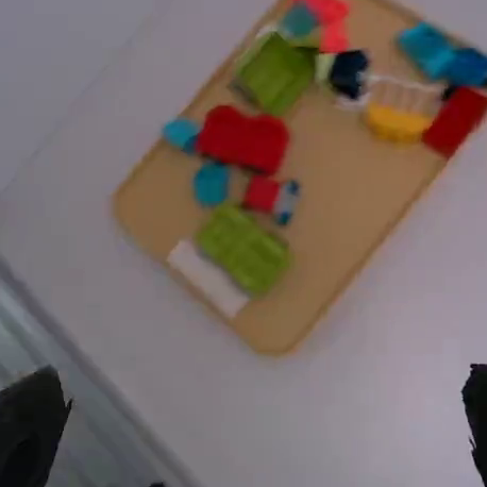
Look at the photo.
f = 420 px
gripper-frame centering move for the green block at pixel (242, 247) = left: 2.2 centimetres and down: 11.7 centimetres
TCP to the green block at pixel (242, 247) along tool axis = 29.8 centimetres
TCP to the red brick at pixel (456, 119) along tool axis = 34.1 centimetres
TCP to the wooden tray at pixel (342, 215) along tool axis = 32.1 centimetres
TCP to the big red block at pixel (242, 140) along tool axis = 36.4 centimetres
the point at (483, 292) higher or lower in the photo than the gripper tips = higher
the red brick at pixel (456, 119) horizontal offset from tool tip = right: 18.6 centimetres
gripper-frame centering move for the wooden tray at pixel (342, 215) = right: 7.9 centimetres and down: 9.2 centimetres
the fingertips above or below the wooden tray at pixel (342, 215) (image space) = below
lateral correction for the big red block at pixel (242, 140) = left: 2.3 centimetres
